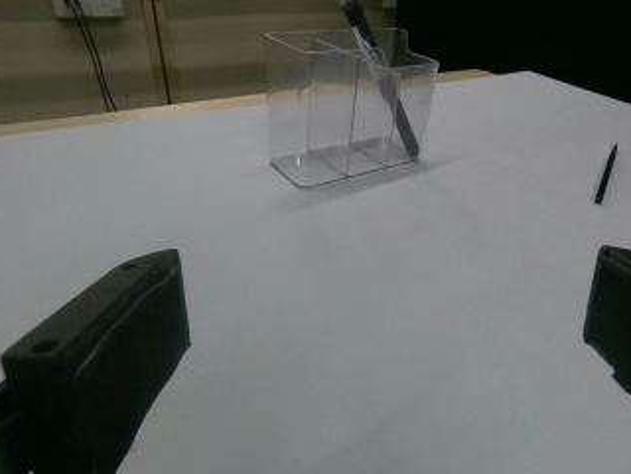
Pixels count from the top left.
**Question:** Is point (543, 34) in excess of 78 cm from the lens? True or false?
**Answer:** true

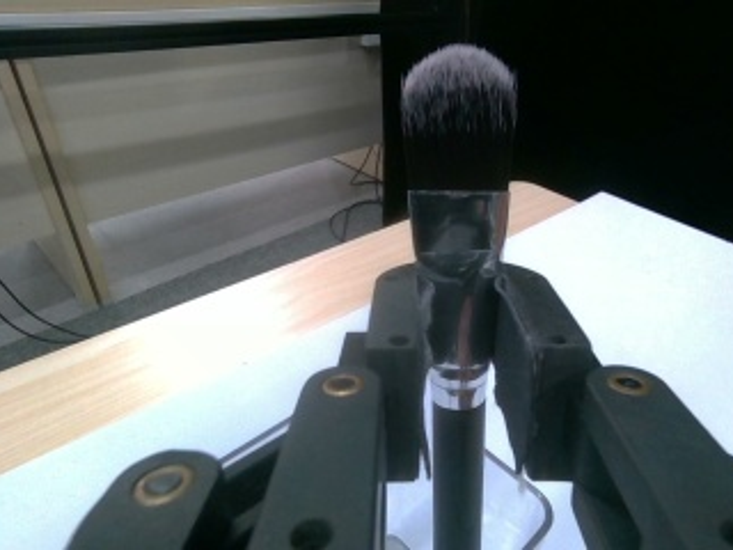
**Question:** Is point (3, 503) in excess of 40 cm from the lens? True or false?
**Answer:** false

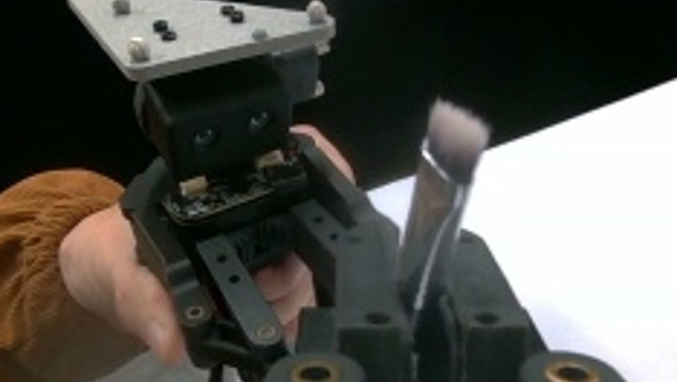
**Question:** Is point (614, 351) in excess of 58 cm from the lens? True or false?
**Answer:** false

